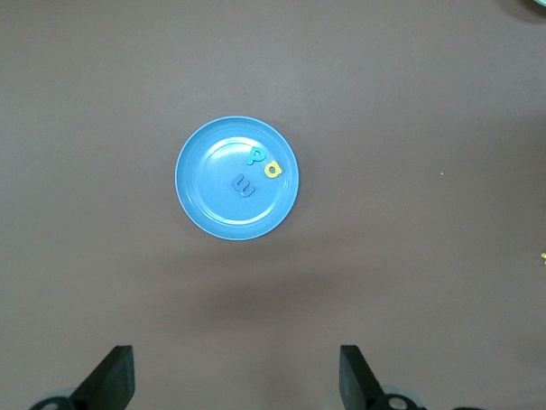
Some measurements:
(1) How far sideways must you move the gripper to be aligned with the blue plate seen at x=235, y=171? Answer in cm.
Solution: 3 left
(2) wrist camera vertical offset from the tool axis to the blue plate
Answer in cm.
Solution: 11 up
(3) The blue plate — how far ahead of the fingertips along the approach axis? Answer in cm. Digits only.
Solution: 42
